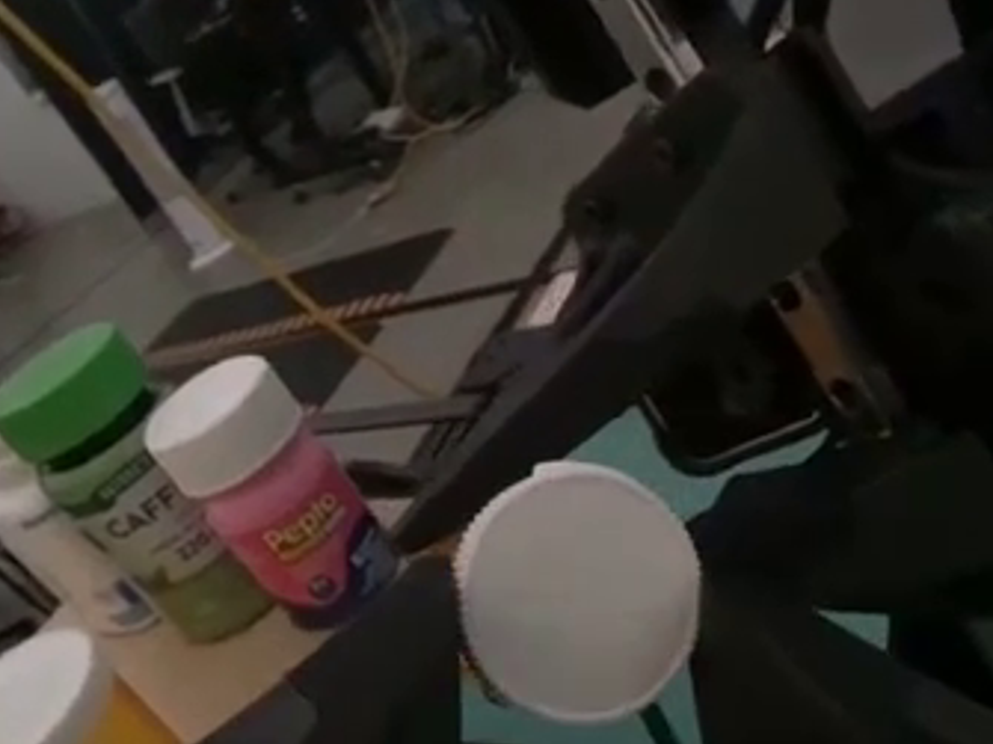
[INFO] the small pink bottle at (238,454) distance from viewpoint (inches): 9.5
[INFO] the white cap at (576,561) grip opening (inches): 1.0
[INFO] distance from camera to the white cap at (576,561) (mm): 98
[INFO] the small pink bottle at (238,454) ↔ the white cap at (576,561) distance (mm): 159
